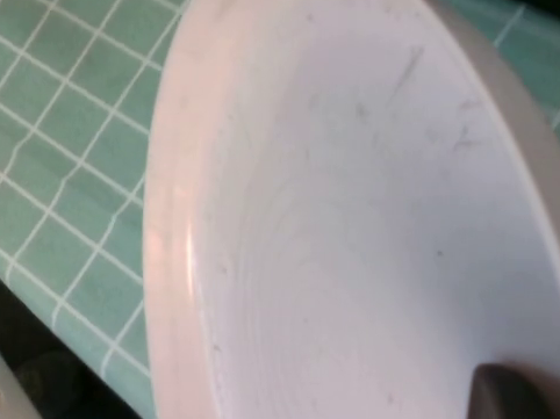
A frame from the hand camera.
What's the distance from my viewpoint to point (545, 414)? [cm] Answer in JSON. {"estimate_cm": 9.6}
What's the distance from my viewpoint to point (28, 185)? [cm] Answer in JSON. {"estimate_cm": 52.2}
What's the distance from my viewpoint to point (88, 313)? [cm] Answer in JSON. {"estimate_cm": 47.7}
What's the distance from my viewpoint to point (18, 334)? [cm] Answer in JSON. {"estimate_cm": 59.9}
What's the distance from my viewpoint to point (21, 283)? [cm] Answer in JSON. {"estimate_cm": 50.6}
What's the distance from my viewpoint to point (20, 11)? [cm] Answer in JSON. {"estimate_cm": 56.0}
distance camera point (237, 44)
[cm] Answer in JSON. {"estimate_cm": 21.7}
